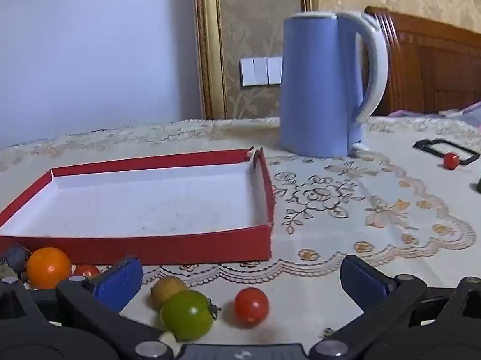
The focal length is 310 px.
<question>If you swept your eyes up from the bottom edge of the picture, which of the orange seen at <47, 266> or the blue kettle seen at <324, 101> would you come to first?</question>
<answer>The orange</answer>
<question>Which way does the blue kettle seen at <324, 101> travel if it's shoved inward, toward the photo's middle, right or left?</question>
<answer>Left</answer>
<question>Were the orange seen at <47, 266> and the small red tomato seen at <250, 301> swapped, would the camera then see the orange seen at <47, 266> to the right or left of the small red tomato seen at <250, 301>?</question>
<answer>Right</answer>
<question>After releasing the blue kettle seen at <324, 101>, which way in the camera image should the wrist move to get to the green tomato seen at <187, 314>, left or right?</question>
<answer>Left</answer>
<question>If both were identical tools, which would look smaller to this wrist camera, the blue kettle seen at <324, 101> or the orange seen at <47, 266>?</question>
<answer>The blue kettle</answer>
